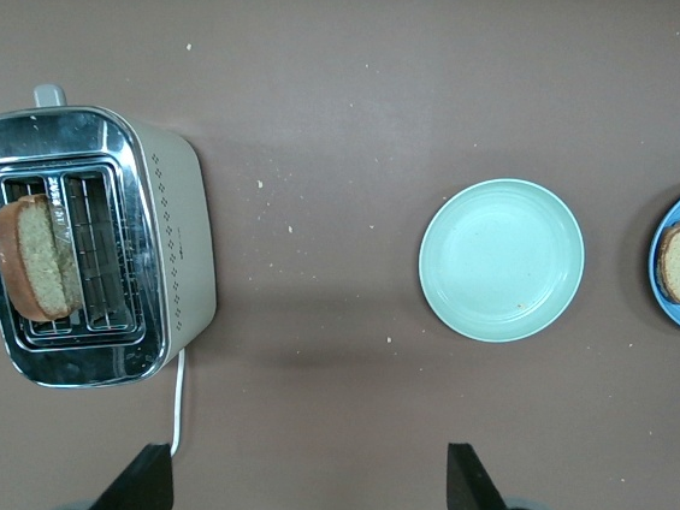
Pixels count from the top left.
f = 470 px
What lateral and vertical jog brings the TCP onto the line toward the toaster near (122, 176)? Left 0.175 meters / up 0.127 meters
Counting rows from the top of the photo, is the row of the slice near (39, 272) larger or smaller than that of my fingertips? Smaller
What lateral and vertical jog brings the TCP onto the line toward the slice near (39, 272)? Left 0.235 meters / up 0.047 meters
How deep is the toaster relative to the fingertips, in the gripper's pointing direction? ~0.239 meters
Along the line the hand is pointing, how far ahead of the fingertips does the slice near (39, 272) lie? ~0.216 meters
